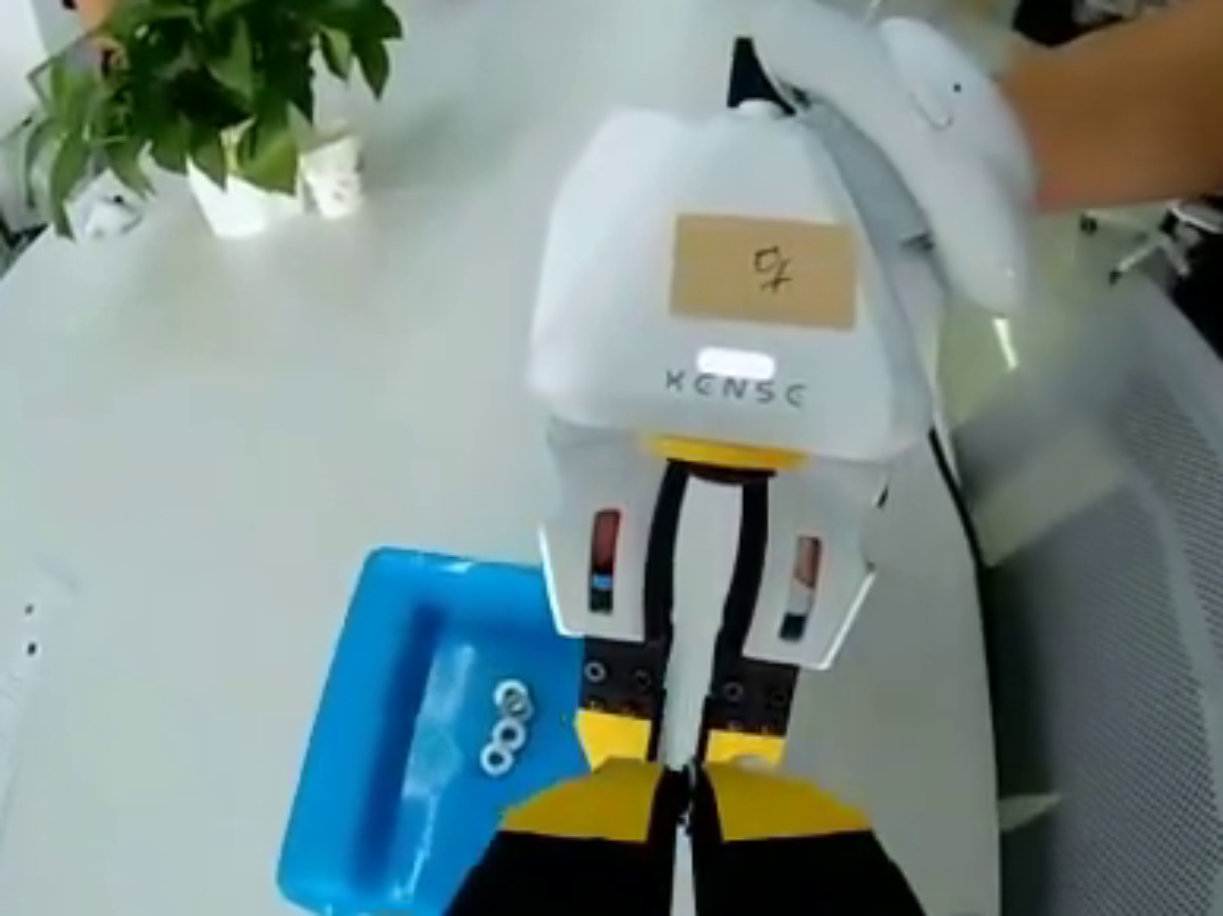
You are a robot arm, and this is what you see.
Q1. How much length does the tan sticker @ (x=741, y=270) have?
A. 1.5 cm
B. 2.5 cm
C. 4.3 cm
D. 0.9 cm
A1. B. 2.5 cm

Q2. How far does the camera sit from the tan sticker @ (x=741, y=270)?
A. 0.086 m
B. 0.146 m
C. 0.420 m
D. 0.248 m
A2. A. 0.086 m

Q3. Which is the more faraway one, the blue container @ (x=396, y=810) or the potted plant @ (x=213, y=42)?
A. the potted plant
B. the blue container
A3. A. the potted plant

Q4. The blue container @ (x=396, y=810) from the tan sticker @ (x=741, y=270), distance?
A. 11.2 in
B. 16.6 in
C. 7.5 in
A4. A. 11.2 in

